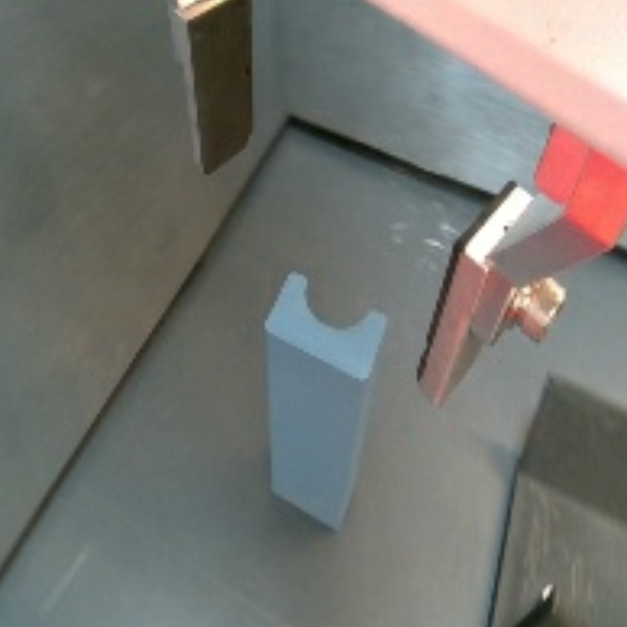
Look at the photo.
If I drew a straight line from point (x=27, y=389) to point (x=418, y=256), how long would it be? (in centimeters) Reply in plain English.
I'd say 23.7 cm.
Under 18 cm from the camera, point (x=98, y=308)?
No
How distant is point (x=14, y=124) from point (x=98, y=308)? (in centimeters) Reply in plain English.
Best guess: 7.9 cm.
